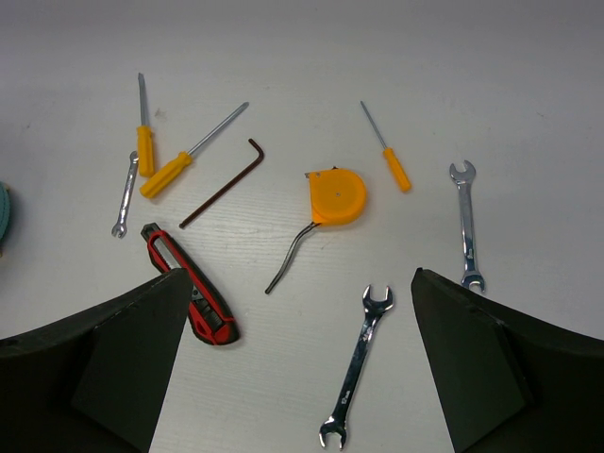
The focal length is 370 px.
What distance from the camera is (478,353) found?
0.091 m

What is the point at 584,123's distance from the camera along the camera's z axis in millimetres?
369

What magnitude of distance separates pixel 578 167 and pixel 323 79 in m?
0.281

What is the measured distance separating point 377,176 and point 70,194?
0.365 m

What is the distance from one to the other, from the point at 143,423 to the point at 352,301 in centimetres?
26.4

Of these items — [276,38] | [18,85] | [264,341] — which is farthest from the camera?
[18,85]

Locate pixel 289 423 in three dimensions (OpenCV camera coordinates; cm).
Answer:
(-0.8, 17.6, 32.8)

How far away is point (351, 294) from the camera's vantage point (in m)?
0.355

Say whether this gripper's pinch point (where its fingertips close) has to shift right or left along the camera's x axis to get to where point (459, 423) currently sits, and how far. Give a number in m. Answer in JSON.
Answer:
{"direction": "right", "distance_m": 0.045}

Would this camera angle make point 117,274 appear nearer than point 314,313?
No

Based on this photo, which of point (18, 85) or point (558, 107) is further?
point (18, 85)

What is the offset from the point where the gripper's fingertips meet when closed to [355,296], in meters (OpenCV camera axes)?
(0.054, 0.047, 0.204)

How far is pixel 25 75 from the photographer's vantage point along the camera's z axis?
1.728 feet

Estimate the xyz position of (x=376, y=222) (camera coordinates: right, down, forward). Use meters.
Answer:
(0.077, -0.003, 0.373)

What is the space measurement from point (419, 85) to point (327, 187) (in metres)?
0.165

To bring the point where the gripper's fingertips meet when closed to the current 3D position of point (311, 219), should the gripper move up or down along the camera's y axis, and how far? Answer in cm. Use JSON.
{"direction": "up", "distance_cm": 2.7}

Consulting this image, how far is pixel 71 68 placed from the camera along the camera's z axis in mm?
516

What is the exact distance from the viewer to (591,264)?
327mm

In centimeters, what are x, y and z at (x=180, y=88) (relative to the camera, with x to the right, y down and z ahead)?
(-15.0, -17.4, 47.1)

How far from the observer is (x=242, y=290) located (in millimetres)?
374

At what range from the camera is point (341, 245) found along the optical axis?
372mm

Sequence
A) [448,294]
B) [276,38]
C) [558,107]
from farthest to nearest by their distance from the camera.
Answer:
[276,38] > [558,107] > [448,294]

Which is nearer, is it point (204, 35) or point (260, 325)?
point (260, 325)

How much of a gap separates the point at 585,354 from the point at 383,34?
462 millimetres

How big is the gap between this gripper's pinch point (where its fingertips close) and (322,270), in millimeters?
220

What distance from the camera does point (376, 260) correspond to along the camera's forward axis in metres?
0.361

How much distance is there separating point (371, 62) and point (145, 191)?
0.298 m
